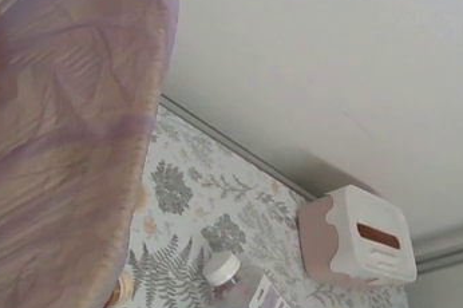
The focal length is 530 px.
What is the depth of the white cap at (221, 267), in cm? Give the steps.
Physical size ≈ 3.9 cm
Endpoints: (207, 281), (234, 255)
Size in pixels = √((234 - 207)² + (281 - 255)²) = 37 px
Depth = focal length · physical size / size in pixels = 530 · 3.9 / 37 = 55.9 cm
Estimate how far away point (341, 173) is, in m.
0.848
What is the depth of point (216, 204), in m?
0.634
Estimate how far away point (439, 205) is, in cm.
95.0
